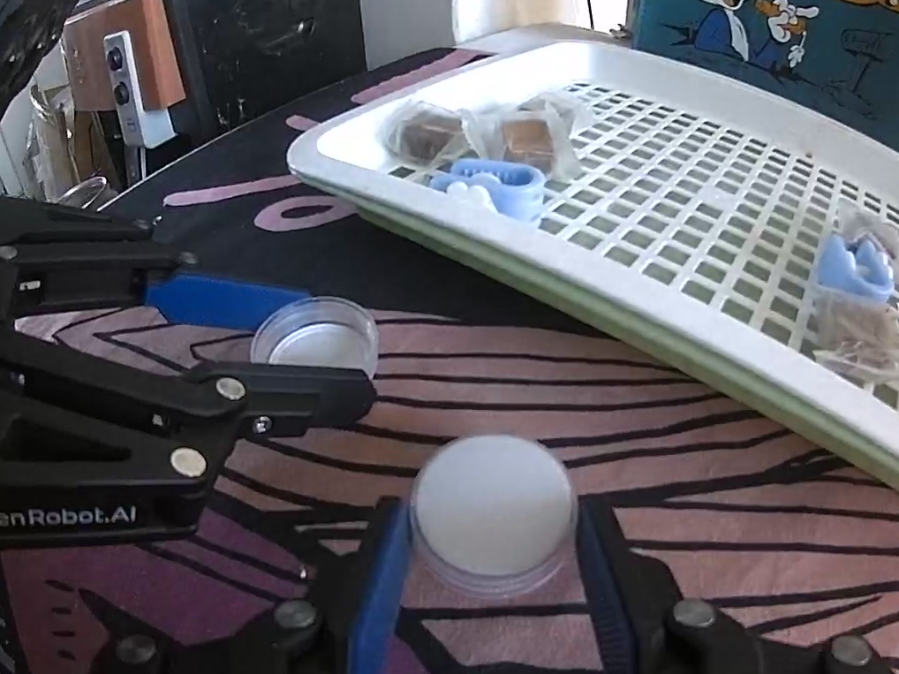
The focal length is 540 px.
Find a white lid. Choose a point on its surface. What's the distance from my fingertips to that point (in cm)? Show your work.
Where the fingertips would meet: at (498, 519), depth ≈ 12.9 cm
White lid: at (494, 514), depth ≈ 11.8 cm
Ahead = object depth − fingertip depth = 11.8 − 12.9 = -1.1 cm
Right of the fingertips ≈ -0.1 cm
Down from the fingertips ≈ -0.4 cm
Straight-line distance = √(ahead² + right² + down²) = √((-1.1)² + (-0.1)² + (-0.4)²) = 1.2 cm
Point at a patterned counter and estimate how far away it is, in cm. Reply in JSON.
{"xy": [876, 577], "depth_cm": 12.0}
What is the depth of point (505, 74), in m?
0.290
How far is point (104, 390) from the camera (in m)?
0.088
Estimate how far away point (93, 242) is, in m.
0.135
